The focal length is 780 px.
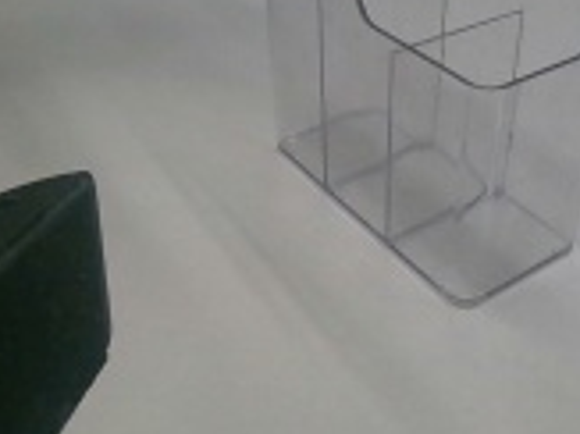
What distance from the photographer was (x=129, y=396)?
0.242 m

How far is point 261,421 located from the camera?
233 millimetres

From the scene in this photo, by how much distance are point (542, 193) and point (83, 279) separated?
7.59 inches

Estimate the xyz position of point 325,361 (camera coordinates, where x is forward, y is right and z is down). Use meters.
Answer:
(0.249, 0.012, 0.045)

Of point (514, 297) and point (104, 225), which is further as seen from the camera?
point (104, 225)

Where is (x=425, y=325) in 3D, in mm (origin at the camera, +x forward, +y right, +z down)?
(260, 46, 36)

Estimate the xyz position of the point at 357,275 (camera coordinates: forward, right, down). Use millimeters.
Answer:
(279, 25, 21)

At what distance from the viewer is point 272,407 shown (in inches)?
9.30

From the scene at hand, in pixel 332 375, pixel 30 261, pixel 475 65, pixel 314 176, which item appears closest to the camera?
pixel 30 261

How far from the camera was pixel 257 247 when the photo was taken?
29.3 centimetres

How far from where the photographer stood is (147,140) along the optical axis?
1.159 feet

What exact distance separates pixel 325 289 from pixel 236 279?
32mm

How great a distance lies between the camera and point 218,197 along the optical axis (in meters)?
0.319

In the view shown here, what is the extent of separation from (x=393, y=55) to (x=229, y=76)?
17.5cm

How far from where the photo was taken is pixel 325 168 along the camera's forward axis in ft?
1.019

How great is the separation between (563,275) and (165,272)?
0.143 m

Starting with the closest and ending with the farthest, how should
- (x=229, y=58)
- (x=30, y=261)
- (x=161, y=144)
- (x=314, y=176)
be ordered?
(x=30, y=261) < (x=314, y=176) < (x=161, y=144) < (x=229, y=58)

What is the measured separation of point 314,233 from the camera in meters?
0.299

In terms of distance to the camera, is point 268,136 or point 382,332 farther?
point 268,136

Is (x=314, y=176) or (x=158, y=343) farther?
(x=314, y=176)

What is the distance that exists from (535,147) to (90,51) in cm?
27.4

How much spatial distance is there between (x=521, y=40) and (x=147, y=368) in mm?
166

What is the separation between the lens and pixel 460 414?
0.230m
